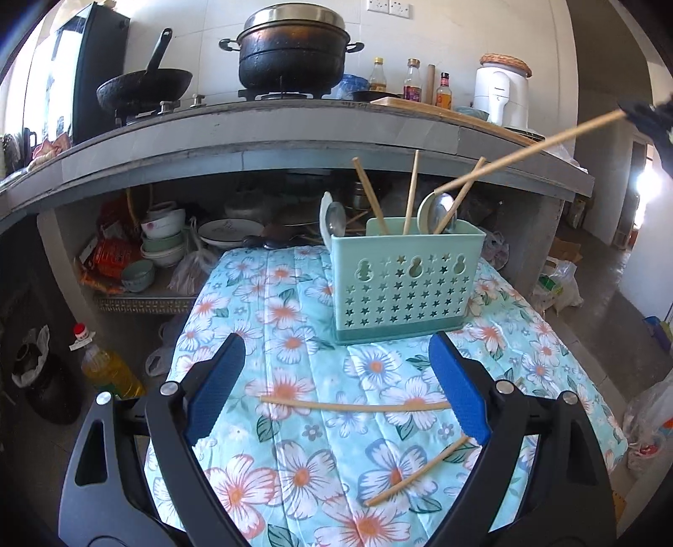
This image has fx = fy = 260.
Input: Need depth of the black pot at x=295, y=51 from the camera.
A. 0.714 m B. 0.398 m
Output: B
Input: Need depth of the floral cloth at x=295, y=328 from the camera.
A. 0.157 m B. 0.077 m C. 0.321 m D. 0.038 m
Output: C
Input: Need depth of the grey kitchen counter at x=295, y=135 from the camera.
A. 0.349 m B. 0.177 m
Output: A
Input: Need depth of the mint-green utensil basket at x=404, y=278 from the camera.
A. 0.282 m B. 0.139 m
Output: A
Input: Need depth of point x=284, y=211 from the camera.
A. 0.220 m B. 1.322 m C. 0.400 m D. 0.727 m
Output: D
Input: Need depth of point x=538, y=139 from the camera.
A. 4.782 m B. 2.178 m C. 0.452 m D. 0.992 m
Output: C
